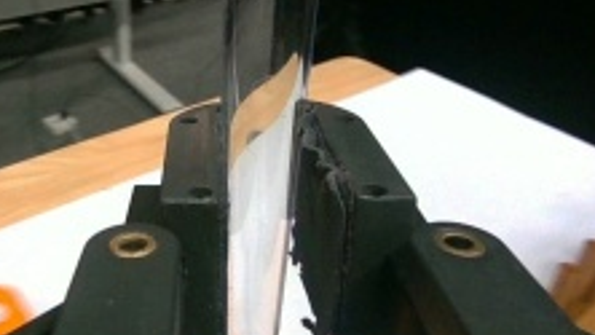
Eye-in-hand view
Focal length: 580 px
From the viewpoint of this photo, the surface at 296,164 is 8.5 centimeters away.
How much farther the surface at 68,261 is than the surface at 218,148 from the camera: 27.7 centimeters.
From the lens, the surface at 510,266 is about 7.4 centimeters away.
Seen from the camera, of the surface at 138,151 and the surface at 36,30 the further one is the surface at 36,30.
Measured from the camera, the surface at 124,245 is 7.2 centimeters away.
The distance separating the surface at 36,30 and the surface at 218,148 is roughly 229.7 centimeters.
